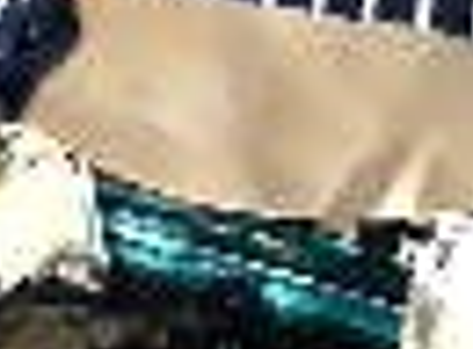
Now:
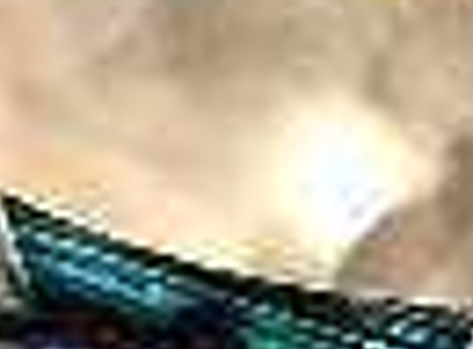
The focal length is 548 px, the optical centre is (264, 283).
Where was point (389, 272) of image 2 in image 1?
[339, 204]
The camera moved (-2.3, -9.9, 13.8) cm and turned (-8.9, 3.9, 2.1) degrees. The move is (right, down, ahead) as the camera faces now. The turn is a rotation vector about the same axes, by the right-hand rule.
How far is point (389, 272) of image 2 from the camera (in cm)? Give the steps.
Match in image 1: (339, 204)
Lens distortion: small
Without the rotation = (339, 204) rotated by (8.9, -3.9, -2.1) degrees = (299, 113)
Disparity in y = 113 - 272 = -159 px
Pixels from centre = 113 - 283 = -170 px
Depth = (focal length * move down - pixels from centre * move ahead) / disparity = (548 * (-9.9) - (-170) * 13.8) / (-159) = (-5425.2 - (-2346)) / (-159) = -3079.2 / (-159) = 19.4 cm
